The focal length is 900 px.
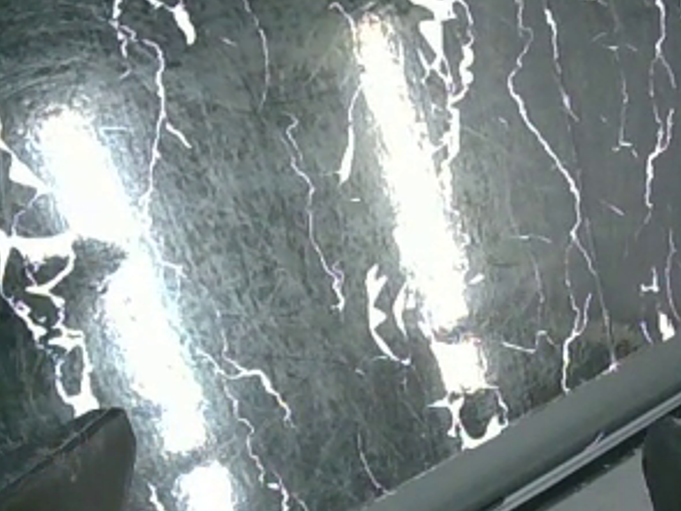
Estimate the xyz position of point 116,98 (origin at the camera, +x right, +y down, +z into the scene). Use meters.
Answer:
(-0.067, -0.047, 0.277)

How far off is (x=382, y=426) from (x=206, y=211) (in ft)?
0.342

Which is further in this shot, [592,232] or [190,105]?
[592,232]

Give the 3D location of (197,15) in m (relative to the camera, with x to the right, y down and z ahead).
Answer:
(-0.044, -0.074, 0.286)

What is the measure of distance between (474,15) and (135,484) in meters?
0.203

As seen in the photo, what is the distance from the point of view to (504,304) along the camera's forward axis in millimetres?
352

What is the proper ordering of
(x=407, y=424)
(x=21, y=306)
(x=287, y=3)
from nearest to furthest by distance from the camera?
(x=21, y=306) < (x=287, y=3) < (x=407, y=424)

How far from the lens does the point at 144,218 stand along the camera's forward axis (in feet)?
0.933

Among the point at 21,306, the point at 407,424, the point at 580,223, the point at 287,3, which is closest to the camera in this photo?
the point at 21,306

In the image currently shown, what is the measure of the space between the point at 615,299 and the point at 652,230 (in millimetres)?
35

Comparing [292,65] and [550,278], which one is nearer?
[292,65]

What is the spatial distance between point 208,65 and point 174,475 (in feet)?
0.434

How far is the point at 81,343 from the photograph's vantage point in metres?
0.279

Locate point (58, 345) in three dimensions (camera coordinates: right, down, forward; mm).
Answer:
(-85, 28, 276)

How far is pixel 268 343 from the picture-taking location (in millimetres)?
307

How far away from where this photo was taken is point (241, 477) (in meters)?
0.307

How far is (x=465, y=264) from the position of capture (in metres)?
0.342

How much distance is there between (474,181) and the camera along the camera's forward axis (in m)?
0.340

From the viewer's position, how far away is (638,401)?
1.303ft

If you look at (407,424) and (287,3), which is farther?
(407,424)

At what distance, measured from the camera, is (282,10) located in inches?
11.75

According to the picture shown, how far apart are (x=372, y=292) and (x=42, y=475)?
0.219 metres

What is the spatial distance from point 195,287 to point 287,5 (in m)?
0.096
